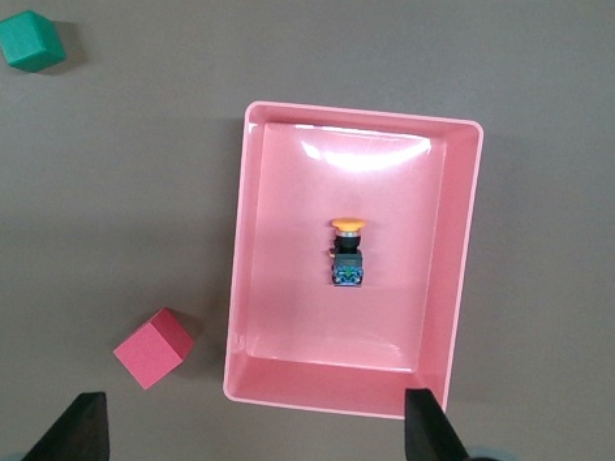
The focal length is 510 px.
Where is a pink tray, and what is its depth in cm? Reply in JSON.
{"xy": [314, 344], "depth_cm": 63.6}
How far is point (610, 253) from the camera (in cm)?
60.4
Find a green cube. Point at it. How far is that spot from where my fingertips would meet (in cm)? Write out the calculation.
Where the fingertips would meet: at (256, 399), depth ≈ 16.4 cm
Green cube: at (28, 37), depth ≈ 55.9 cm
Ahead = object depth - fingertip depth = 55.9 - 16.4 = 39.5 cm
Right of the fingertips ≈ -28.2 cm
Down from the fingertips ≈ -26.0 cm
Straight-line distance = √(ahead² + right² + down²) = √(39.5² + (-28.2)² + (-26.0)²) = 55.1 cm
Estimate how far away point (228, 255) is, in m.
0.628
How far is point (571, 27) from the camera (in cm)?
57.7
